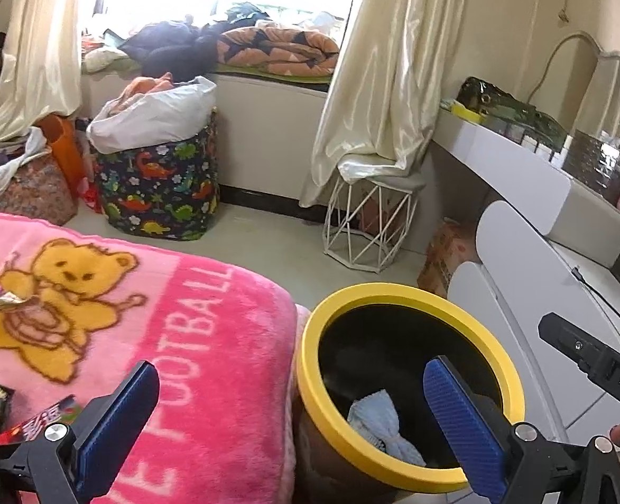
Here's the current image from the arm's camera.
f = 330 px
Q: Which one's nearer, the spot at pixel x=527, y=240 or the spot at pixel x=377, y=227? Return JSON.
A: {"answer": "spot at pixel x=527, y=240"}
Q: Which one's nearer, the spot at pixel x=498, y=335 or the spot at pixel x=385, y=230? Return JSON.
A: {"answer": "spot at pixel x=498, y=335"}
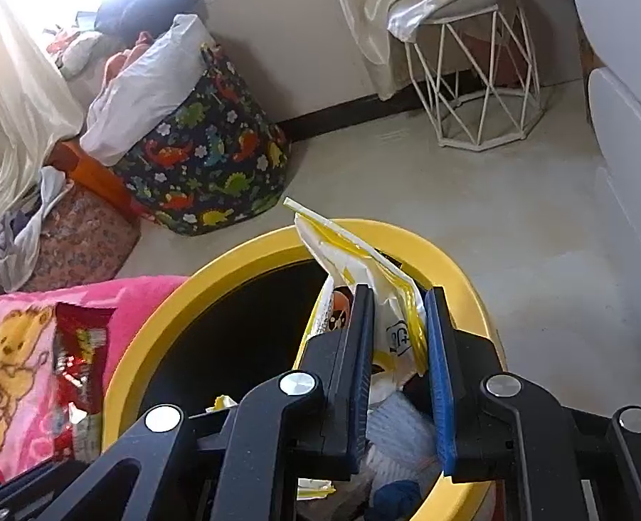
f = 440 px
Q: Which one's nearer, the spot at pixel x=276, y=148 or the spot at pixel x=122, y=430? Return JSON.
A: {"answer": "spot at pixel x=122, y=430"}
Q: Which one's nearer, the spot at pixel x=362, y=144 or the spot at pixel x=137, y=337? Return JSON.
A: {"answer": "spot at pixel x=137, y=337"}
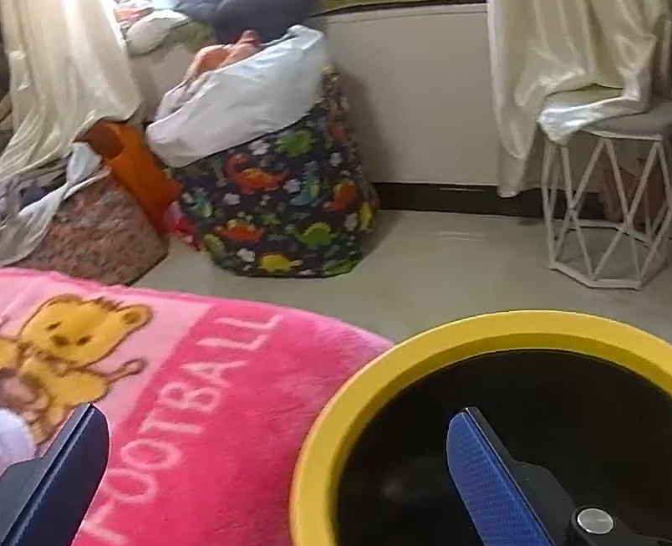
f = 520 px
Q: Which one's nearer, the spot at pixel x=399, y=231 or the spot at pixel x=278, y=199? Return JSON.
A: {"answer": "spot at pixel x=278, y=199"}
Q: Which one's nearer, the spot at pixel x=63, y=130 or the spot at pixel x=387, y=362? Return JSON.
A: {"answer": "spot at pixel x=387, y=362"}
